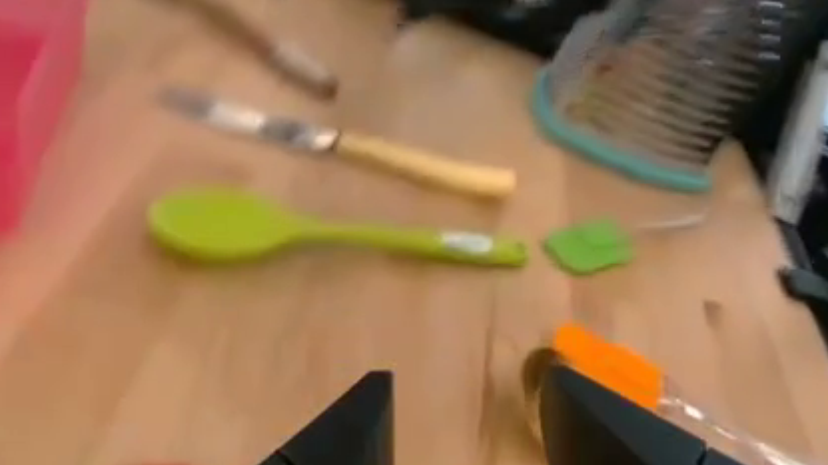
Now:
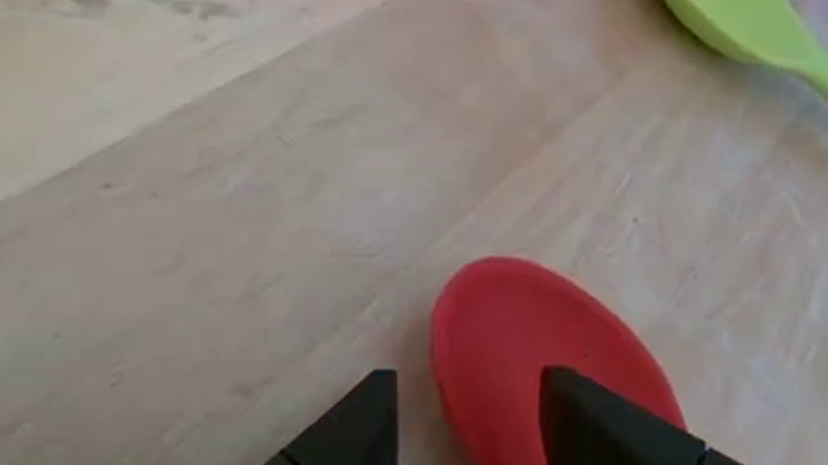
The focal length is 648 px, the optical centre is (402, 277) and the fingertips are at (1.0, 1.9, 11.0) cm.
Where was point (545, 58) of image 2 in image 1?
[116, 329]
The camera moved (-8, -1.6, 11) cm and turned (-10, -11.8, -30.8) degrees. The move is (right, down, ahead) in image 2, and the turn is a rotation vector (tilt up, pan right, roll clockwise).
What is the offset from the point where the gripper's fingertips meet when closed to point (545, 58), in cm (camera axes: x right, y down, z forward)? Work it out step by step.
Same point in image 1: (116, 329)
Lens distortion: small
Corrected for the turn = (116, 329) rotated by (10, 11.8, 30.8) degrees = (297, 108)
Shift in x = 297 - 545 = -248 px
Pixels from centre = 297 - 402 = -105 px
Depth = (focal length × move right - pixels from centre × move ahead) / shift = (648 × (-8) - (-105) × 11) / (-248) = (-5184 - (-1155)) / (-248) = -4029 / (-248) = 16.2 cm
Right of the camera = (x - centre x) × depth / focal length = (545 - 402) × 16.2 / 648 = 3.6 cm
Down from the camera = (y - centre y) × depth / focal length = (58 - 277) × 16.2 / 648 = -5.5 cm
Offset = (right, down, depth) - fingertips = (3.6, -5.5, 16.2) - (1.0, 1.9, 11.0) = (2.6, -7.4, 5.2) cm
Between the fingers? no
